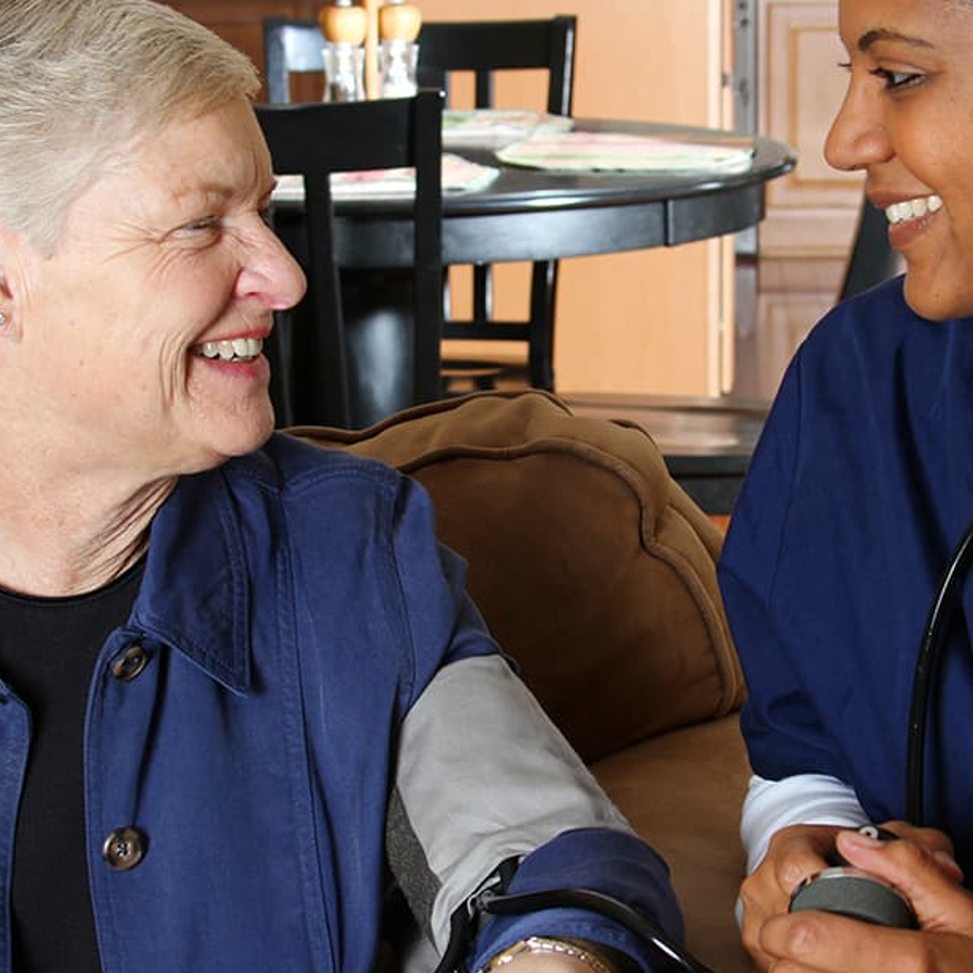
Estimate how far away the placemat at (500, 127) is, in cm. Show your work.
Edge pixels: (442, 127), (573, 127)
Physical size ≈ 20.9 cm
Apparent size = 573 − 442 = 131 px
Focal length ≈ 2260 px
Depth = focal length × physical size / apparent size = 2260 × 20.9 / 131 = 360.6 cm
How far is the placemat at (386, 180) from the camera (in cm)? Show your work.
Edge pixels: (274, 191), (498, 169)
Physical size ≈ 30.1 cm
Apparent size = √((498 − 274)² + (191 − 169)²) = 225 px
Depth = focal length × physical size / apparent size = 2260 × 30.1 / 225 = 302.3 cm
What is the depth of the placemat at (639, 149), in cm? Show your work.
Edge pixels: (494, 153), (753, 153)
Physical size ≈ 36.9 cm
Apparent size = 753 − 494 = 259 px
Depth = focal length × physical size / apparent size = 2260 × 36.9 / 259 = 322.0 cm
